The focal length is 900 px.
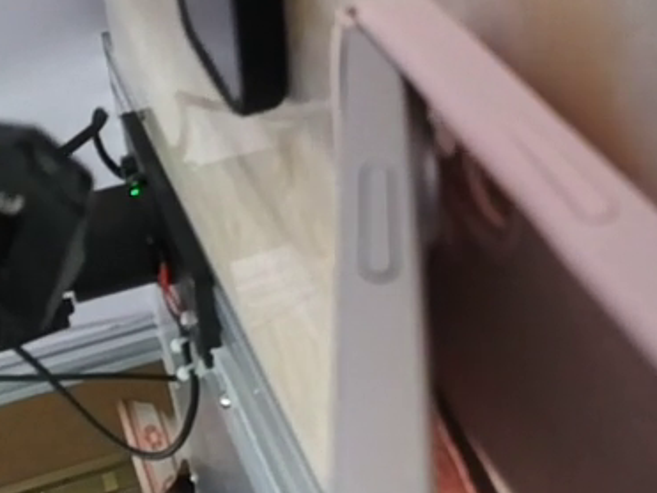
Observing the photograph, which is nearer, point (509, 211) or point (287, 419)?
point (509, 211)

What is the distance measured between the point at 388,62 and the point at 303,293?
0.166m

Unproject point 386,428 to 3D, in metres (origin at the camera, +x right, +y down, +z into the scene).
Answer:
(0.004, 0.014, 0.067)

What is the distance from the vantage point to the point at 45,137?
0.144 m

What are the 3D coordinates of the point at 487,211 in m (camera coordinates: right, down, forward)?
(0.018, -0.004, 0.100)

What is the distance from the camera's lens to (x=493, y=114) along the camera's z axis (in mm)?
96

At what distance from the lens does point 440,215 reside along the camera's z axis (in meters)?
0.108

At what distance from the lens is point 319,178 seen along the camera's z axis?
224 millimetres

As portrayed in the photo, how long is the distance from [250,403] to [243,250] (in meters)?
0.113

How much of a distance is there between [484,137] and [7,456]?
1.713 metres

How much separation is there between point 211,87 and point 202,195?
9.5 cm

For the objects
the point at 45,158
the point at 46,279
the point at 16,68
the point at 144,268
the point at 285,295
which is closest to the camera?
the point at 45,158

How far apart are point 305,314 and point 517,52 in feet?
0.553

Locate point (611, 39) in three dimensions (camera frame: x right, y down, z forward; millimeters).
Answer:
(32, -23, 98)

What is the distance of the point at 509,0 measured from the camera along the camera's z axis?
11.7 cm

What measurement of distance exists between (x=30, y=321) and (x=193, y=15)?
0.104 metres

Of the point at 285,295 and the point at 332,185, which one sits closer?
the point at 332,185

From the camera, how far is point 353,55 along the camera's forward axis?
112 mm

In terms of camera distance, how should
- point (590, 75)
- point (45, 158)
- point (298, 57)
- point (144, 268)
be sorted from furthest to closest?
point (144, 268), point (298, 57), point (45, 158), point (590, 75)

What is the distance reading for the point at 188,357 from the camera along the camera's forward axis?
1.979 ft

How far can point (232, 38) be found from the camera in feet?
0.709

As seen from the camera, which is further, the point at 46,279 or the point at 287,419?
the point at 287,419

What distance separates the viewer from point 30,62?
68.9 cm
